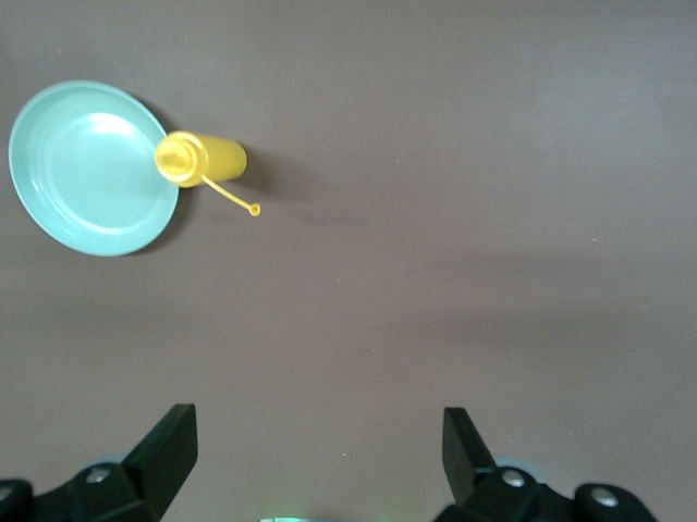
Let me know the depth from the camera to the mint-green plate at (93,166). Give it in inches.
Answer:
Roughly 20.0 in.
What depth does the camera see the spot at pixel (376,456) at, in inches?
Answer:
Roughly 23.9 in.
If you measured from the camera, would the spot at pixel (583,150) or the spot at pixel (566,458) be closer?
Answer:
The spot at pixel (583,150).
